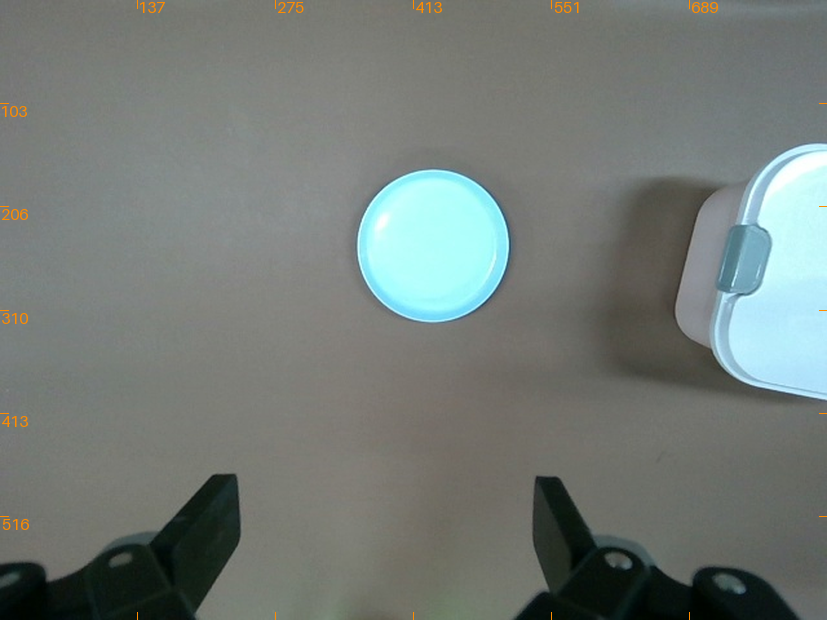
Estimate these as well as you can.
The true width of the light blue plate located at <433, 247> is 19 cm.
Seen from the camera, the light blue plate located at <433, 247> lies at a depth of 63 cm.
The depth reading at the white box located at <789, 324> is 49 cm.
